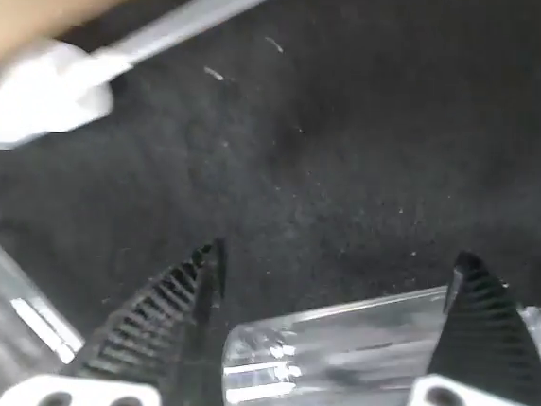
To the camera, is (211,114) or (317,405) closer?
(211,114)

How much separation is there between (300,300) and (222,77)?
0.09 meters

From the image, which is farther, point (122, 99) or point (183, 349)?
point (122, 99)

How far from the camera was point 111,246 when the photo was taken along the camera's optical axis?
0.570 ft

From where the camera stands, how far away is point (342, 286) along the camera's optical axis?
158 millimetres

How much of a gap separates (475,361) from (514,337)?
0.01 meters

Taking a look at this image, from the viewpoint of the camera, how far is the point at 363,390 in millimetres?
171

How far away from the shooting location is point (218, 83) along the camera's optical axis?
0.14m

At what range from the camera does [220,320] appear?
0.18 meters

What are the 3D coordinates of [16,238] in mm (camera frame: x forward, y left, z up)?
(185, 109, -15)

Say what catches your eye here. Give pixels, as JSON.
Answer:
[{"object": "clear uncapped bottle", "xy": [340, 361]}]

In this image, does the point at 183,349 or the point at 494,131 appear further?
the point at 494,131

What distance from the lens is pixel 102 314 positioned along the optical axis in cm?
18.9

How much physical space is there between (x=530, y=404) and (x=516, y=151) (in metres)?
0.08

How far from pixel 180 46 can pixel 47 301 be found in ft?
0.40

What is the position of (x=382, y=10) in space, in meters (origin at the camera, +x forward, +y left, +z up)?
(0.121, -0.032, 0.054)

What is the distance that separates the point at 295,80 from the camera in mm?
134

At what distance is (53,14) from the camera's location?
11.6cm
